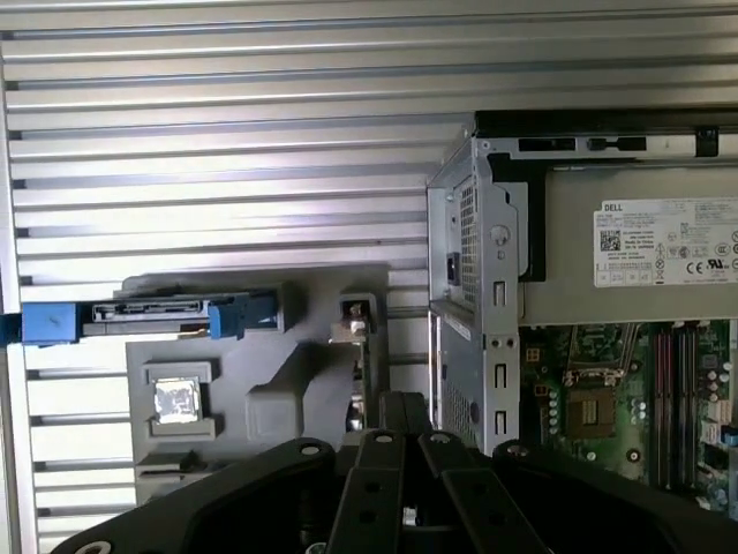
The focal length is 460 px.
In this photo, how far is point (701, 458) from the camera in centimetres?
37.5

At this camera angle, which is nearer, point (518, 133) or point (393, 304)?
point (518, 133)

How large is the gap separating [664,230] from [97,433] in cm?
43.8

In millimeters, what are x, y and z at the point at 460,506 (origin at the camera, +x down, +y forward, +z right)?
(41, 83, 17)

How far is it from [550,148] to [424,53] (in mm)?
206

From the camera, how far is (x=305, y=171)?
37.4cm

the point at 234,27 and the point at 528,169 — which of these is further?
the point at 234,27

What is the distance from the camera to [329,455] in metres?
0.11

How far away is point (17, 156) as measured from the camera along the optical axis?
1.219 feet

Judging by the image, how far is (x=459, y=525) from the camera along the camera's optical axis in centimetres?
8.3

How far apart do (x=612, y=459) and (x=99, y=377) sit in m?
0.43

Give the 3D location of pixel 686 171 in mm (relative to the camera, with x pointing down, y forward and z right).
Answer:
(-55, 222, 156)

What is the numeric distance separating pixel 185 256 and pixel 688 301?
1.143ft

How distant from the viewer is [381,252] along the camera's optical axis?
14.86 inches

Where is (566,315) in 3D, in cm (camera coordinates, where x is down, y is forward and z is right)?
(1.6, 22.5, 9.7)

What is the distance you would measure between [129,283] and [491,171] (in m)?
0.31

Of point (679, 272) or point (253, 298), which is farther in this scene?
point (253, 298)

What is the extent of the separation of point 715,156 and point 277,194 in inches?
11.38

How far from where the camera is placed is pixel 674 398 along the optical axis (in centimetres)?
36.8

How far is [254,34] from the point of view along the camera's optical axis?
0.37 metres

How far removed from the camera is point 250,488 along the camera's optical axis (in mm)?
92

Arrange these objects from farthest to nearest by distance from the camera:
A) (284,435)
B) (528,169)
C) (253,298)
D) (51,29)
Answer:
(51,29), (253,298), (284,435), (528,169)

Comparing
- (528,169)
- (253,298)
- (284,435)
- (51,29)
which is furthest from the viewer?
(51,29)
